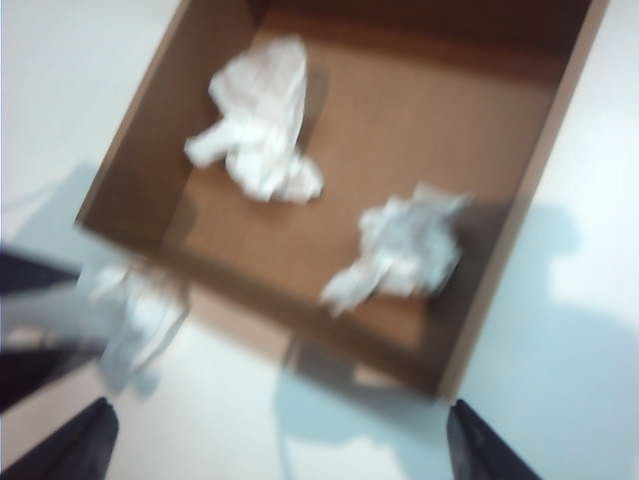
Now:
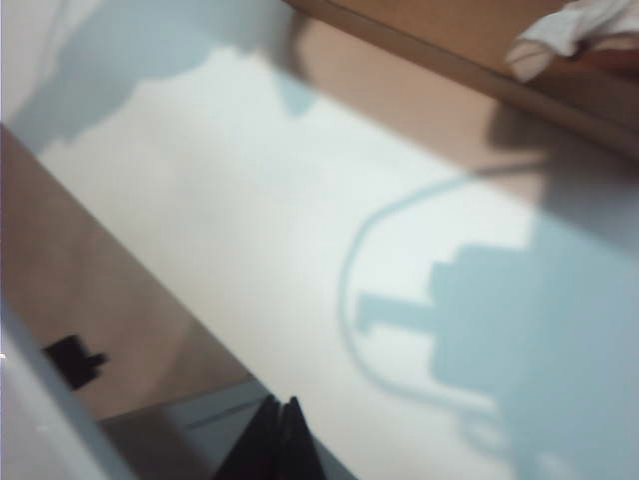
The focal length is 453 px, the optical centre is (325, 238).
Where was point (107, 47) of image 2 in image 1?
out of view
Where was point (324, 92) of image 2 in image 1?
[187, 315]
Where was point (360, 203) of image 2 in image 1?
[223, 416]
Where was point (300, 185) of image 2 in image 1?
[167, 401]
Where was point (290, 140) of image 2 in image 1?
[157, 358]
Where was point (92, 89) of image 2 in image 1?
out of view
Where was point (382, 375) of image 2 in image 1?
out of view
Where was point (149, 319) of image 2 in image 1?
out of view
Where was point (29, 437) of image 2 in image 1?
out of view
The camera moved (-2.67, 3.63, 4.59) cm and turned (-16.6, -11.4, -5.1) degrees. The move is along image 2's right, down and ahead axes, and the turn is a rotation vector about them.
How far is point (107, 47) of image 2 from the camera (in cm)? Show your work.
Same point in image 1: out of view, so can't triangulate
Depth ≈ 33.2 cm
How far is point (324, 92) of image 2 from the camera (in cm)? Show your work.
Same point in image 1: (187, 315)
Lens distortion: small
With the camera's turn undone = (187, 315) rotated by (16.6, 11.4, 5.1) degrees = (282, 174)
Parallax in y = 174 − 92 = 82 px
Pixels from centre = 174 − 238 = -64 px
Depth = (focal length × move down − pixels from centre × move ahead) / parallax = (453 × 3.63 − (-64) × 4.59) / 82 = (1644.39 − (-293.76)) / 82 = 1938.15 / 82 = 23.6 cm
